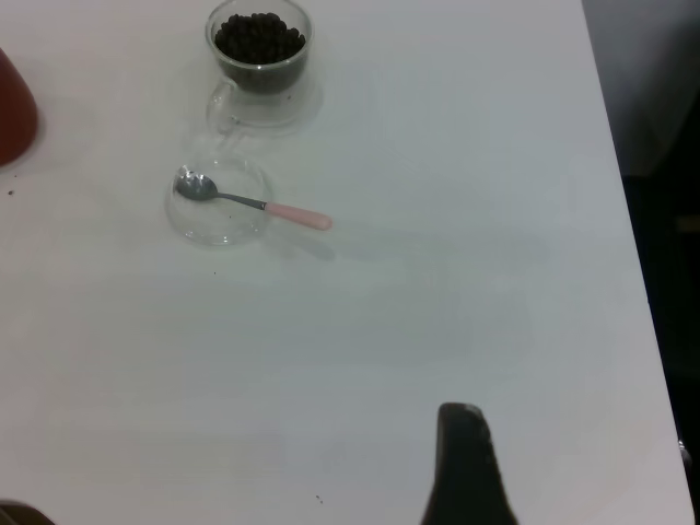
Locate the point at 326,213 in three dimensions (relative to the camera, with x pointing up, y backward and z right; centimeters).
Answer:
(4.5, -54.4, -1.5)

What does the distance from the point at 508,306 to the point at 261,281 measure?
189 millimetres

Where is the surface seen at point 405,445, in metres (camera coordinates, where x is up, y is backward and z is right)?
(-0.121, -0.454, 0.041)

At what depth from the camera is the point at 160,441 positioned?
0.449m

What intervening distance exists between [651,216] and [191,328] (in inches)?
24.03

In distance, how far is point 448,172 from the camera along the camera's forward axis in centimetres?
56.6

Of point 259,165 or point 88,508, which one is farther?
point 259,165

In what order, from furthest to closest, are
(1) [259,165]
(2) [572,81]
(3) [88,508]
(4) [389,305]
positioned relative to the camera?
(2) [572,81] → (1) [259,165] → (4) [389,305] → (3) [88,508]

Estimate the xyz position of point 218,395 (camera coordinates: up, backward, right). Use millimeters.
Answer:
(-88, -465, -88)

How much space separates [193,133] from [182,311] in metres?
0.168

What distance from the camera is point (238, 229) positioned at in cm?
53.1

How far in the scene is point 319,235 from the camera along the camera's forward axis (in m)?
0.531

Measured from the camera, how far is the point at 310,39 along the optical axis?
549 mm

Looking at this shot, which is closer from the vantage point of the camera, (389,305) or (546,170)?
(389,305)

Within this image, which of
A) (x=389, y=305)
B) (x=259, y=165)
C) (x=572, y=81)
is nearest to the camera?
(x=389, y=305)

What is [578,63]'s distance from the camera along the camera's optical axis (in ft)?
2.074

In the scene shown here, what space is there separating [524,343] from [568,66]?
292 millimetres

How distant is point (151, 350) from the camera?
1.572 ft

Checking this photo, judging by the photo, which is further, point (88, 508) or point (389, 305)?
point (389, 305)

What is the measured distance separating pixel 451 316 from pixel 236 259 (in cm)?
17.1

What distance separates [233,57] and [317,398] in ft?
0.939

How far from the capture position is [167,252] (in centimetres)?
51.8

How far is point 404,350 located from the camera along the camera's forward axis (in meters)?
0.487
